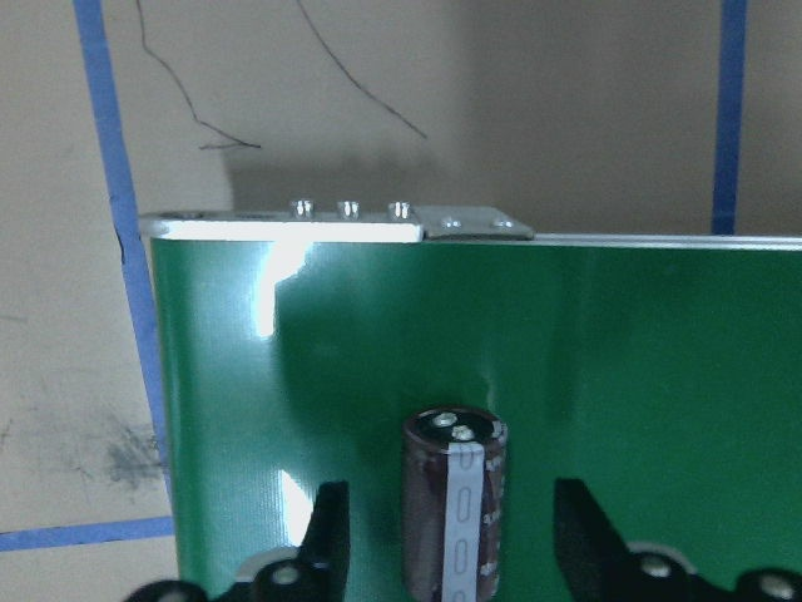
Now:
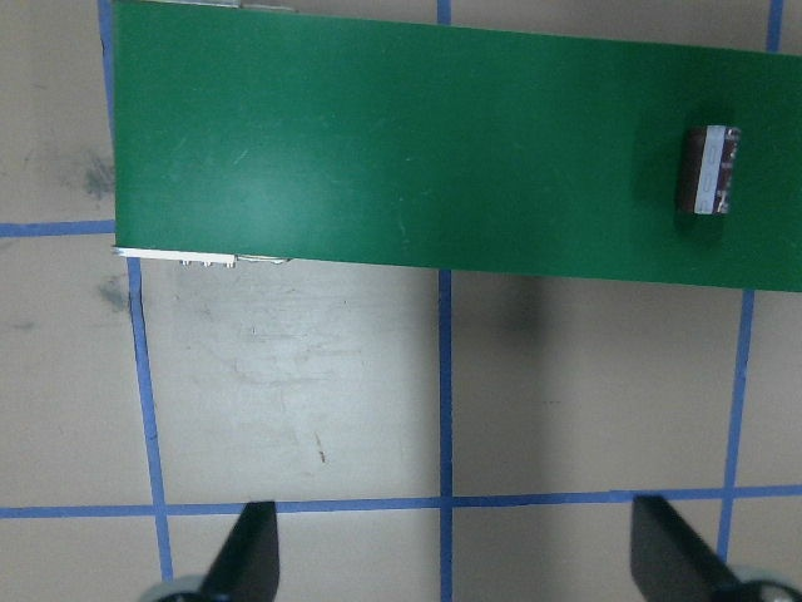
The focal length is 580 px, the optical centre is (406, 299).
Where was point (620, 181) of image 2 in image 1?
out of view
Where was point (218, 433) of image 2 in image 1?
out of view
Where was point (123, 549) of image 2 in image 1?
out of view
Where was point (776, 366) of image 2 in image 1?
out of view
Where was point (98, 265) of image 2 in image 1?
[138, 584]
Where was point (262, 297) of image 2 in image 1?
out of view
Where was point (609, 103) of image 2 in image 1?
out of view
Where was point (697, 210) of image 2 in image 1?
out of view
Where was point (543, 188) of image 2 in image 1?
out of view
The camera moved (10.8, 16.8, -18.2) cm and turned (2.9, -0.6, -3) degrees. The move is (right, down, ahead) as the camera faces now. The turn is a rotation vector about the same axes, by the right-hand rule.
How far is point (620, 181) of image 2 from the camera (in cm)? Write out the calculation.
In image 1: out of view, so can't triangulate
Depth by eye ≈ 37.8 cm
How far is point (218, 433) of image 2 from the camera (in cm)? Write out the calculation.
In image 1: out of view, so can't triangulate
Depth by eye ≈ 47.7 cm
